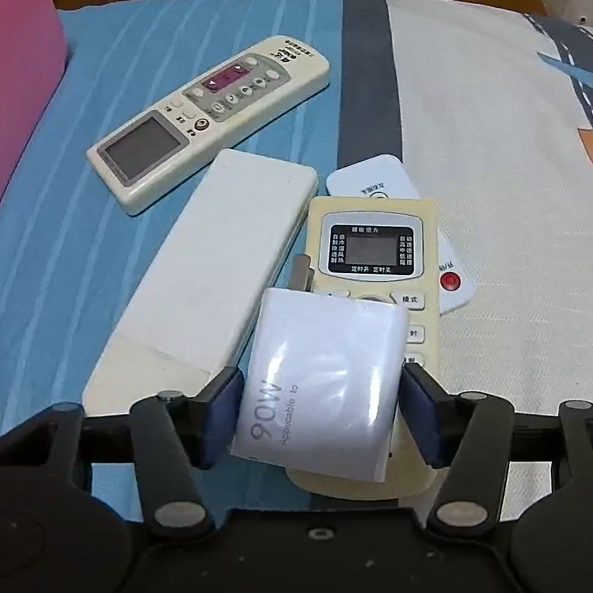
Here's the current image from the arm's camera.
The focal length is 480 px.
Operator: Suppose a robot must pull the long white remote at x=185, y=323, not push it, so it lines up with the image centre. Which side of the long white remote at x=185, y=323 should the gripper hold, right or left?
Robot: Right.
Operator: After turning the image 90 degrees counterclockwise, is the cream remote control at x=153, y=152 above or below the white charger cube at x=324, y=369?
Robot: Below.
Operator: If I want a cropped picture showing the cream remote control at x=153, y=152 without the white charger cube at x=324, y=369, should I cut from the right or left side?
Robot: Right.
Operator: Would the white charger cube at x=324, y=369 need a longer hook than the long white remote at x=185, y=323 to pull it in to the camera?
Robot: No.
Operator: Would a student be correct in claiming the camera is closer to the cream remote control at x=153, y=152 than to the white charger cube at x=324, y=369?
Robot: No.
